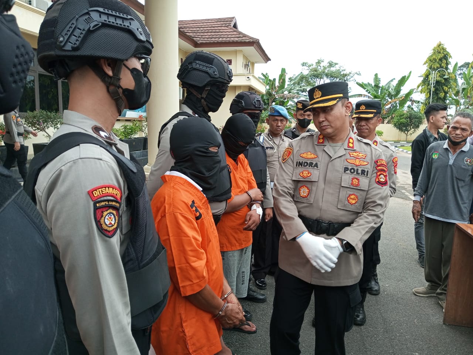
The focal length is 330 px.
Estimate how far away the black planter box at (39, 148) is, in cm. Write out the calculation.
Edges: (32, 144), (47, 144)
Real span ≈ 34.6 cm
Span in pixels = 47 − 32 = 15 px
Depth = focal length × real span ÷ span in pixels = 330 × 34.6 ÷ 15 = 761.2 cm
